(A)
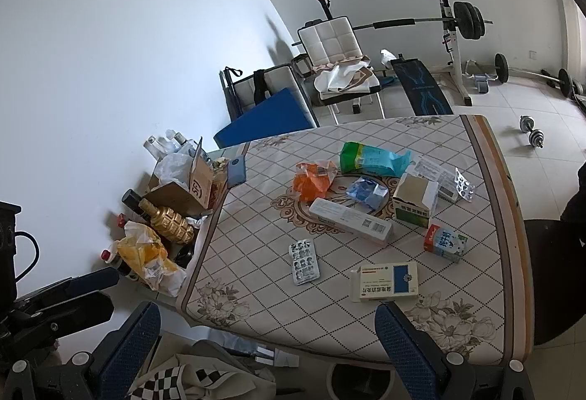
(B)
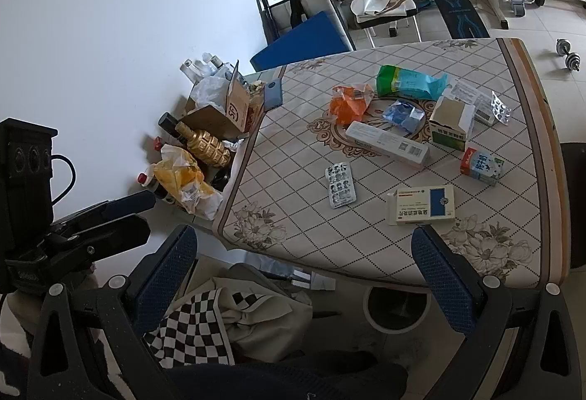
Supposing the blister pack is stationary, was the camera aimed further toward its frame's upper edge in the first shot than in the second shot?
Yes.

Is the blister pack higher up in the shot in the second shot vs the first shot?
Yes.

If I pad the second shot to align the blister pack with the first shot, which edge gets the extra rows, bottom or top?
Top.

